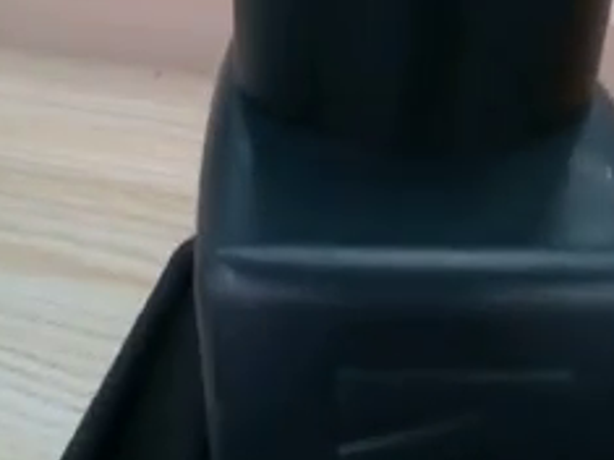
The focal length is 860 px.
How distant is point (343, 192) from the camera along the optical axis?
0.064 m

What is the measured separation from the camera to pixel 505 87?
0.066m

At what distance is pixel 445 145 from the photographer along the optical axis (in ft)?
0.224

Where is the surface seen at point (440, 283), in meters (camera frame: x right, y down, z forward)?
(0.009, 0.004, 0.058)

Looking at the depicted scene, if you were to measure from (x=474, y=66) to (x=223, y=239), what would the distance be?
0.023 metres

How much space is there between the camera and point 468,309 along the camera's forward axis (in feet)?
0.192

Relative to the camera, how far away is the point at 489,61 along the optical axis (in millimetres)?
65

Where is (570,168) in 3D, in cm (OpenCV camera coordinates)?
(2.1, -0.5, 6.7)

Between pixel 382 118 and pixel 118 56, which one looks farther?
pixel 118 56

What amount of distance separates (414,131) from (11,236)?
20.3cm

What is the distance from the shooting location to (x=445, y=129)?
0.068 meters

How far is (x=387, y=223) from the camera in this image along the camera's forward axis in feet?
0.201

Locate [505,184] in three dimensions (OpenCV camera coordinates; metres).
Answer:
(0.015, -0.003, 0.065)

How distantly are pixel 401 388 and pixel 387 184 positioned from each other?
0.051 ft

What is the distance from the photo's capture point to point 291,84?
0.071 m

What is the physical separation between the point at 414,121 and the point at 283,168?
1.1 centimetres

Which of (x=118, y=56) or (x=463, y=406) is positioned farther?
(x=118, y=56)

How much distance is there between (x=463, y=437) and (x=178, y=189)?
21.5 cm

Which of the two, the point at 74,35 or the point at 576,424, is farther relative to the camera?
the point at 74,35

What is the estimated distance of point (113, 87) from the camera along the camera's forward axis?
0.343 m
